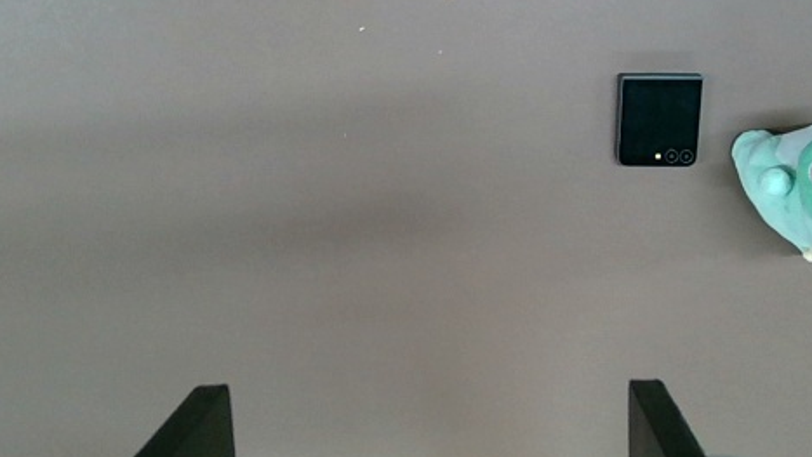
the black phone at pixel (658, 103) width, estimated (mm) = 72
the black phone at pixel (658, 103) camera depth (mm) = 596
